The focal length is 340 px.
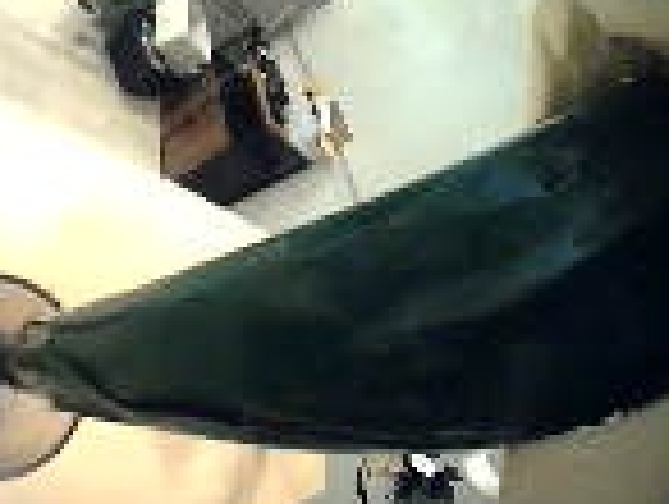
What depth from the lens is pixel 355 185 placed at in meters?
1.75

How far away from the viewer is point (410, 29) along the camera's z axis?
1829 millimetres

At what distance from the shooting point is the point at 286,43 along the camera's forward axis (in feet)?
7.19

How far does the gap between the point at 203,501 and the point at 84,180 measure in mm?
622

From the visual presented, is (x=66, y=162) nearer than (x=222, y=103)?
Yes

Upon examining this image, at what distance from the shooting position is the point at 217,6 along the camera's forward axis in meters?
1.84

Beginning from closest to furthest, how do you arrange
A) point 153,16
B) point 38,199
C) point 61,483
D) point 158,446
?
1. point 61,483
2. point 38,199
3. point 158,446
4. point 153,16

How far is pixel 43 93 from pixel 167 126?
0.83 meters

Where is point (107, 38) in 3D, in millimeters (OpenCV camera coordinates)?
(-1278, -1395, 1587)

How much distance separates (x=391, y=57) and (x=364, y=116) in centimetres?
39.0

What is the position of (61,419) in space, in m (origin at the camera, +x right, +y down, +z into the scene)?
(-0.154, 0.115, 0.157)

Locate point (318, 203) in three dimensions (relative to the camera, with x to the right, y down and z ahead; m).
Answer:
(-0.075, -0.239, 1.799)

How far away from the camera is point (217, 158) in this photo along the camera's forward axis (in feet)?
5.25

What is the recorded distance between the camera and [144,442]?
440 millimetres

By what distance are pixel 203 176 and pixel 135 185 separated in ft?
3.94

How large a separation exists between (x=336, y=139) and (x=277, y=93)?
0.39 meters

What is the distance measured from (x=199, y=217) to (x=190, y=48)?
138.8 cm

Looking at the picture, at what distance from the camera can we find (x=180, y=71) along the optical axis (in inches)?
66.58

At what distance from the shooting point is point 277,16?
207.6 centimetres

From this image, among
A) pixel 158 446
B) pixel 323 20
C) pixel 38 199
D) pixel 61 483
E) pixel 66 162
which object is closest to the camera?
pixel 61 483

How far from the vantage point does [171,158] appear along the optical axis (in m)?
1.74

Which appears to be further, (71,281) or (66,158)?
(66,158)

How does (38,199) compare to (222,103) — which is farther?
(222,103)
